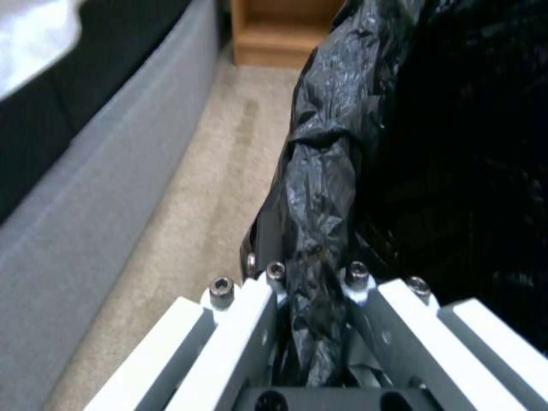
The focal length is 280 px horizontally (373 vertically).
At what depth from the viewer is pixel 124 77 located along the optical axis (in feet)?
1.680

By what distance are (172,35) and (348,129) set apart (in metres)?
0.665

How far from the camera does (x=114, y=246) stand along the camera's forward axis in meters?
0.476

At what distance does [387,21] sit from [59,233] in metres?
0.423

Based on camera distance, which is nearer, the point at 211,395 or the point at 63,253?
the point at 211,395

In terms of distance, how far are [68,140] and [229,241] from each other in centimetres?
28.9

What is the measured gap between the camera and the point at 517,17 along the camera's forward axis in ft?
0.497

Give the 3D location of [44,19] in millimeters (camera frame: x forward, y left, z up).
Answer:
(270, 224, 133)

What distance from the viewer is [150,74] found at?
562 millimetres

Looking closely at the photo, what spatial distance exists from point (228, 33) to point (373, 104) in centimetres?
114.4

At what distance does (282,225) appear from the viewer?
0.116 m

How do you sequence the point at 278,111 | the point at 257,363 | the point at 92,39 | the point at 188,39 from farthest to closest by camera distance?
the point at 278,111 > the point at 188,39 > the point at 92,39 > the point at 257,363

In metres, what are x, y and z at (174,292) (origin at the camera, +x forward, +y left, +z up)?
(0.487, 0.173, -0.118)

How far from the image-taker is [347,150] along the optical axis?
0.395 ft

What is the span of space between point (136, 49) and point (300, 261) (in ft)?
1.879

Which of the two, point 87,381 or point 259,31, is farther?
point 259,31

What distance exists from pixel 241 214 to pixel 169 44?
34.2cm

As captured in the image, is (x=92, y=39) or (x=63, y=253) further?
(x=92, y=39)

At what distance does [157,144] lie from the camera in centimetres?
58.6

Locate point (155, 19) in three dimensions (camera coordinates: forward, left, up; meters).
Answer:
(0.599, 0.256, 0.296)

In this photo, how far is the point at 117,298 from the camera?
0.477m

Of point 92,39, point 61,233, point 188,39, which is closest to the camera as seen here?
point 61,233

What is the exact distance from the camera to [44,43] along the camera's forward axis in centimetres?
27.4
